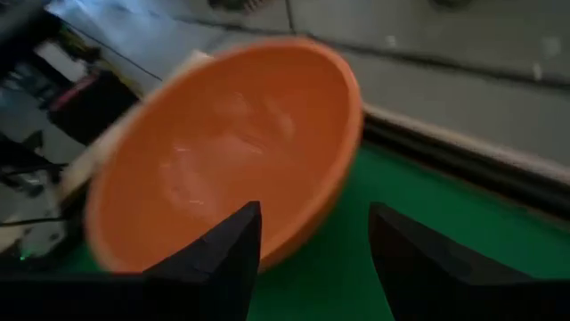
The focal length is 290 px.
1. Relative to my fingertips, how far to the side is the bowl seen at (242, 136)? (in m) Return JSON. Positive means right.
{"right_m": -0.052}
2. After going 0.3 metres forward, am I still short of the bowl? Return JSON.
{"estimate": false}
